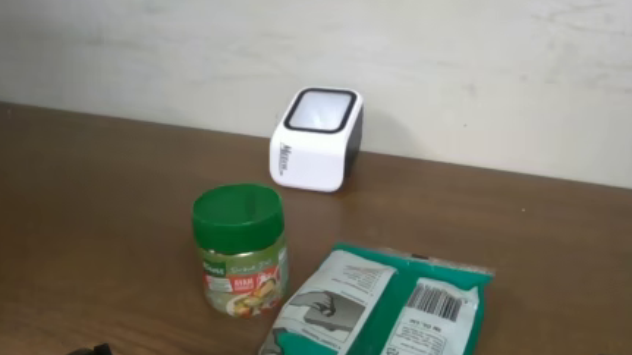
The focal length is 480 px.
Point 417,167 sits 607 millimetres from the camera.
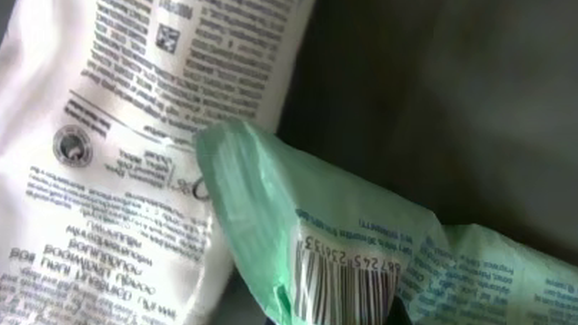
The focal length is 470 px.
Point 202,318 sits 109 millimetres from the camera.
